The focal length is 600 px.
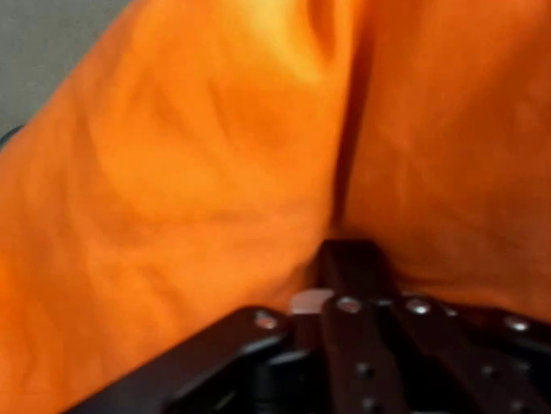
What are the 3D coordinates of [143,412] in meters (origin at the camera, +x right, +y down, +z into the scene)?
(-0.021, 0.032, 0.092)

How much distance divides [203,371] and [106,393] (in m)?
0.02

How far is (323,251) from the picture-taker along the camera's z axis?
161 mm

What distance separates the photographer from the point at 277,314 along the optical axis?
12.5cm

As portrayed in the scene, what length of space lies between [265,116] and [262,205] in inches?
0.91

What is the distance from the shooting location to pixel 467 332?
0.12m

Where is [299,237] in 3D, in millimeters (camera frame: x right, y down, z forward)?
(6, 8, 157)

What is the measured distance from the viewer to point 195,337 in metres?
0.11

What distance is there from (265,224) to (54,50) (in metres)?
1.20

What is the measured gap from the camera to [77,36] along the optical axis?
1.19 meters

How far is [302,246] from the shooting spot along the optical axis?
15.9 centimetres

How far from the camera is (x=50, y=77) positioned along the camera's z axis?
123.1 cm

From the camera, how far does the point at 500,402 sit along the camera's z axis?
3.62 inches

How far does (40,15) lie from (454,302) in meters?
1.24

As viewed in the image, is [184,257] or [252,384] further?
[184,257]

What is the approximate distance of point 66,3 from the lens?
1.17 metres

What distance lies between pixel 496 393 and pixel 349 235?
0.07m

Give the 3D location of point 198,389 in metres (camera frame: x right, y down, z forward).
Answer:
(-0.013, 0.031, 0.099)
